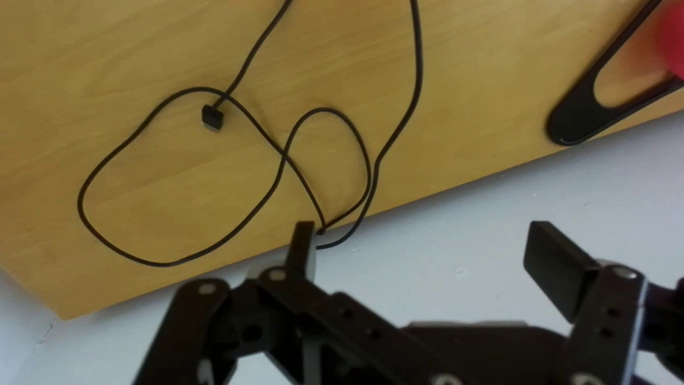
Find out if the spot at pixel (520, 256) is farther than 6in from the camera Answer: yes
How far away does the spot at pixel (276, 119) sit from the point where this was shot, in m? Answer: 0.304m
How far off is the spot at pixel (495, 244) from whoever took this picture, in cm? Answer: 32.2cm
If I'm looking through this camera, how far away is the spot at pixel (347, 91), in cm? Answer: 29.7cm
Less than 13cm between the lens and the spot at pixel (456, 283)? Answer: no
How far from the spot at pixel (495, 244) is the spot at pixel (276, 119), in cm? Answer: 20.3cm
